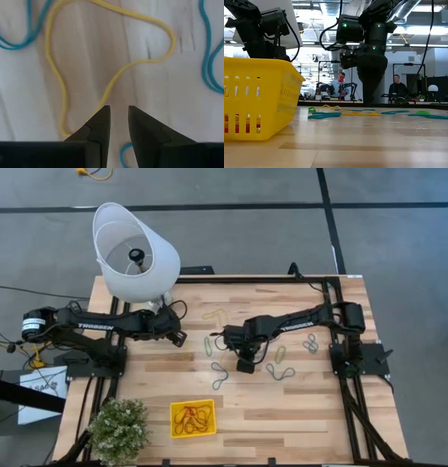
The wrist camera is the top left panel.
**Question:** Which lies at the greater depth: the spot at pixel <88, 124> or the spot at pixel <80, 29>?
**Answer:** The spot at pixel <80, 29>.

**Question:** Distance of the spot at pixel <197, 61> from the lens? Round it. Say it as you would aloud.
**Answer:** Thirteen centimetres.

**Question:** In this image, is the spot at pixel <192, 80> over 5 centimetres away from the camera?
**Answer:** Yes.

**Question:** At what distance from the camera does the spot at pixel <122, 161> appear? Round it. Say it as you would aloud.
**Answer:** Fourteen centimetres.

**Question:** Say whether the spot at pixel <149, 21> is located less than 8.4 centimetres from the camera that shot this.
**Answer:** No.

